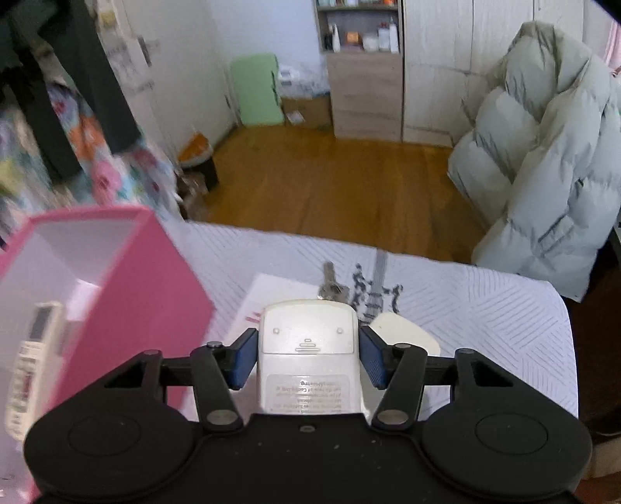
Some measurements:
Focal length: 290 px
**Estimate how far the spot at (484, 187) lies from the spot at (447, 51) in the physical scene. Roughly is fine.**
In the real scene, the spot at (447, 51) and the spot at (484, 187) are separated by 108cm, point to point.

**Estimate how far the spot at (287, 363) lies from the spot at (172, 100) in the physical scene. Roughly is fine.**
In the real scene, the spot at (172, 100) and the spot at (287, 363) are separated by 182cm, point to point.

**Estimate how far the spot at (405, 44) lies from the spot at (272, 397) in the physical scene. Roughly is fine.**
In the real scene, the spot at (272, 397) and the spot at (405, 44) are separated by 172cm, point to point.

